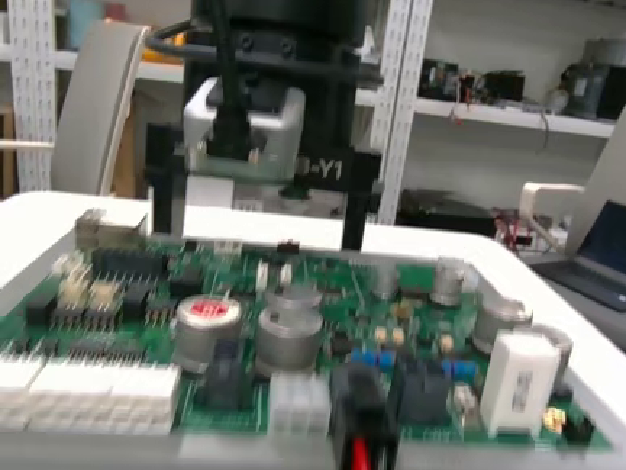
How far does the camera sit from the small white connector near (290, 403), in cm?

~13.7 centimetres

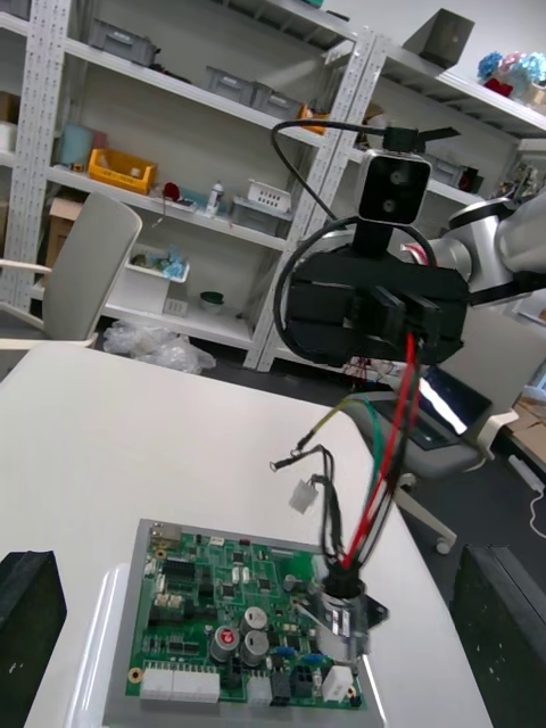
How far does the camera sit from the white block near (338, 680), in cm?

~30.4 centimetres

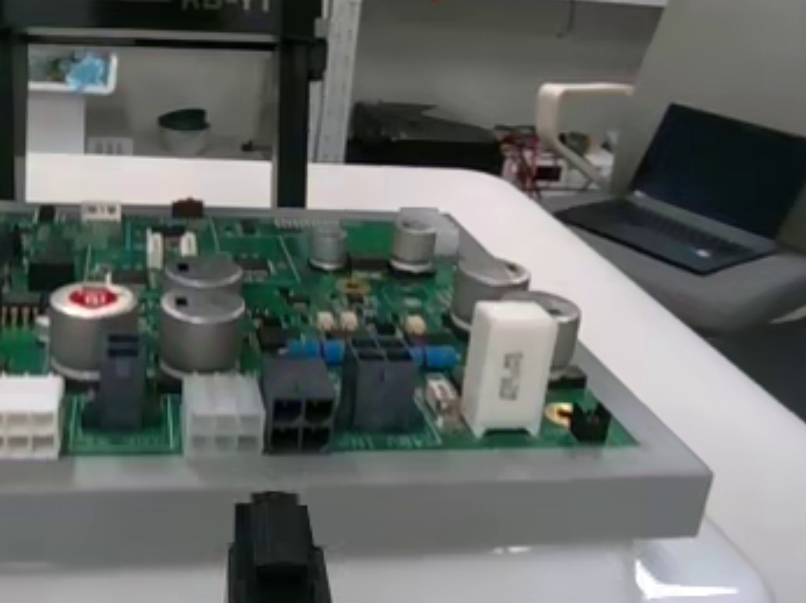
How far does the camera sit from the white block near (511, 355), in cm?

~17.7 centimetres

